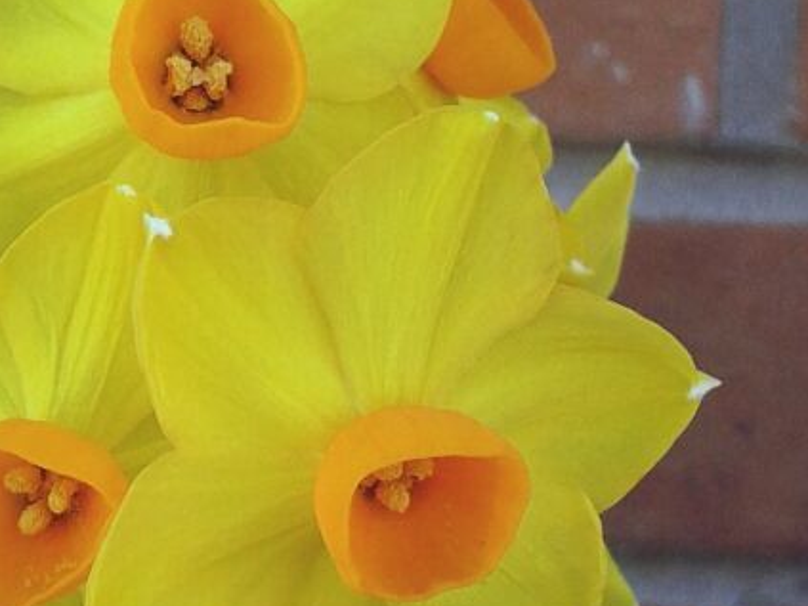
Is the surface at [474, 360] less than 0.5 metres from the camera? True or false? True
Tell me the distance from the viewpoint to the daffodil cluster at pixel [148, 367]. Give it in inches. About 10.2 inches
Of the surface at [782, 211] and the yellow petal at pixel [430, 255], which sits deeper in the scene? The surface at [782, 211]
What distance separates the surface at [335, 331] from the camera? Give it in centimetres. About 27.1 centimetres
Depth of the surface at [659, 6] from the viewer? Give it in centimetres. About 40.1 centimetres
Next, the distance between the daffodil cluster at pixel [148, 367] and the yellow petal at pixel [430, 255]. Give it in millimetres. About 32 millimetres
